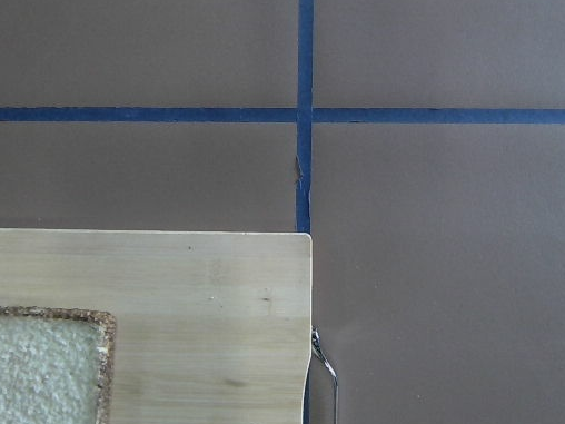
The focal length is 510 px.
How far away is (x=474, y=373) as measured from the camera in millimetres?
350

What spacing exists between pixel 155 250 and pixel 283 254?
8.5cm

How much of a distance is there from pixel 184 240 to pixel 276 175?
76mm

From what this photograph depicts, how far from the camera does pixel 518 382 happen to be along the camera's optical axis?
349mm

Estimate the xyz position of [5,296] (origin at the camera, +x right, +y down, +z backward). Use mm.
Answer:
(-184, 56, -343)

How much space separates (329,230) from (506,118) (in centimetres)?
14.3

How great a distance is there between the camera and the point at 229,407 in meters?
0.340

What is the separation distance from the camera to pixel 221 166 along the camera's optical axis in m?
0.354

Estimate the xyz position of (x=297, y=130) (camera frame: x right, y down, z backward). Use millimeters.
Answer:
(10, -56, -352)

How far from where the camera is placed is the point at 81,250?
0.343m

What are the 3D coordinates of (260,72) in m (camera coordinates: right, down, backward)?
(-0.015, -0.096, -0.353)

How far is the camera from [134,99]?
35.6 centimetres

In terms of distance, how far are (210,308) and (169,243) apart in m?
0.051

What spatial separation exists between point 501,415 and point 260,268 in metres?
0.190

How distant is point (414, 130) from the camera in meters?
0.350

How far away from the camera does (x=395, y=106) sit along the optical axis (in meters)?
0.350

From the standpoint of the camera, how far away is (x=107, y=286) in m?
0.342

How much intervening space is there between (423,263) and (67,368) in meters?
0.246
